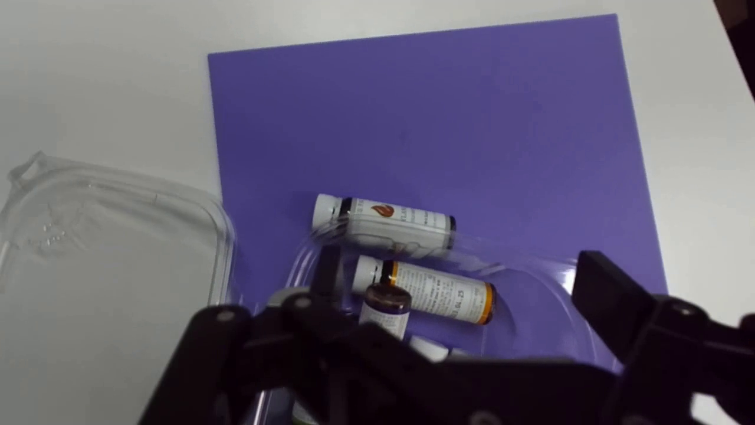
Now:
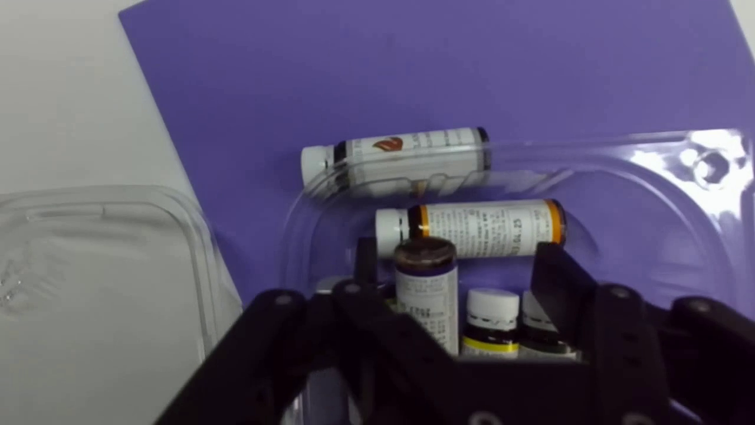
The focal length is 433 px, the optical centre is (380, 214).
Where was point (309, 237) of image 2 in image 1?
[302, 261]
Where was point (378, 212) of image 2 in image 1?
[361, 257]
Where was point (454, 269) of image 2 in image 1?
[406, 314]
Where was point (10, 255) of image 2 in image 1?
[57, 210]
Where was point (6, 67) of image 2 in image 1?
[108, 67]
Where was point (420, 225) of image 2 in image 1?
[390, 275]
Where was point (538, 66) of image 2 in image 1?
[505, 184]
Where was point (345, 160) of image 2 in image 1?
[348, 215]
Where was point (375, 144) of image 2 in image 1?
[373, 206]
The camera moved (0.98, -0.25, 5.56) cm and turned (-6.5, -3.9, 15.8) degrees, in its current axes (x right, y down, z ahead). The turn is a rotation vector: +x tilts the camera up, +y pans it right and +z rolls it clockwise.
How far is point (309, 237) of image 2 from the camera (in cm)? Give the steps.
Same point in image 1: (302, 261)
Lens distortion: small
Corrected for the turn = (302, 261) rotated by (6.5, 3.9, -15.8) degrees = (341, 227)
Shift in x = 341 - 309 = 32 px
Pixels from centre = 341 - 380 = -39 px
Depth = (focal length × move right - pixels from centre × move ahead) / shift = (433 × 0.98 - (-39) × 5.56) / 32 = (424.34 - (-216.84)) / 32 = 641.18 / 32 = 20.0 cm
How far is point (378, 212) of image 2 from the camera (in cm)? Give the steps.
Same point in image 1: (361, 257)
Lens distortion: small
Corrected for the turn = (361, 257) rotated by (6.5, 3.9, -15.8) degrees = (396, 208)
Shift in x = 396 - 378 = 18 px
Pixels from centre = 396 - 380 = 16 px
Depth = (focal length × move right - pixels from centre × move ahead) / shift = (433 × 0.98 - 16 × 5.56) / 18 = (424.34 - 88.96) / 18 = 335.38 / 18 = 18.6 cm
